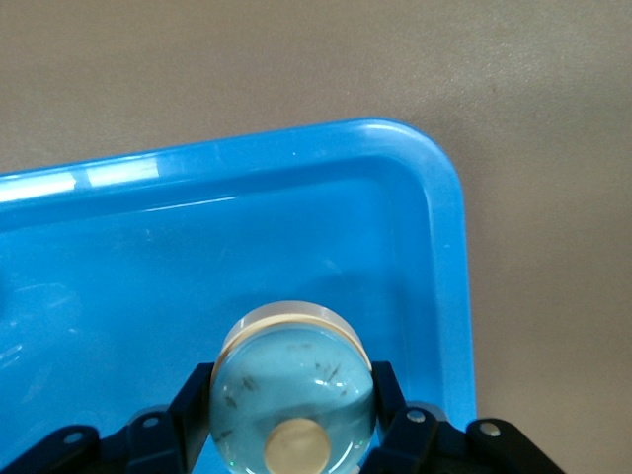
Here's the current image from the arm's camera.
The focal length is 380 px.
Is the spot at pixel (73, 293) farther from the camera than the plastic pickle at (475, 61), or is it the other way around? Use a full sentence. I can't tell, because I don't see any plastic pickle.
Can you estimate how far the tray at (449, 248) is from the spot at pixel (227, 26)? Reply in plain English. Straight-line distance, the spot at pixel (227, 26) to the tray at (449, 248): 13.2 cm.
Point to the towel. I'd need a view that shows the towel, and this one doesn't.
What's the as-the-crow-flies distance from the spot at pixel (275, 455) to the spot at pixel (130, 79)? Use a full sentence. Measured point to point, the spot at pixel (275, 455) and the spot at pixel (130, 79) are 16.2 cm apart.
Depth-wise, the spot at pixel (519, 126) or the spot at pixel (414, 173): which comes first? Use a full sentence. Of the spot at pixel (414, 173) and the spot at pixel (519, 126), the one nearer the lens is the spot at pixel (414, 173).
